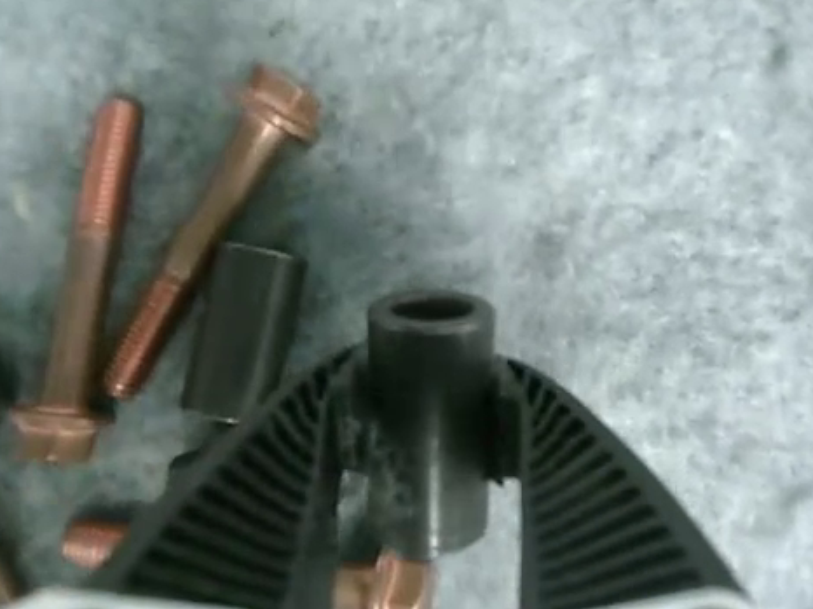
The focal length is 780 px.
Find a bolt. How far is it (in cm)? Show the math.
Position in the image: (58, 426)
Edges: (47, 460), (140, 122)
Apparent span = √((140 - 47)² + (460 - 122)²) = 351 px
Physical span ≈ 6.8 cm
Distance = focal length · physical span / apparent span = 780 · 6.8 / 351 = 15.1 cm
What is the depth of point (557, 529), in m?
0.09
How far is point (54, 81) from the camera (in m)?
0.17
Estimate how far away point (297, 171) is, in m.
0.16
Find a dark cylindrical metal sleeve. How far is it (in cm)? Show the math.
Position in the image: (430, 339)
Edges: (431, 292), (431, 557)
Apparent span = 557 - 292 = 265 px
Physical span ≈ 3.9 cm
Distance = focal length · physical span / apparent span = 780 · 3.9 / 265 = 11.5 cm
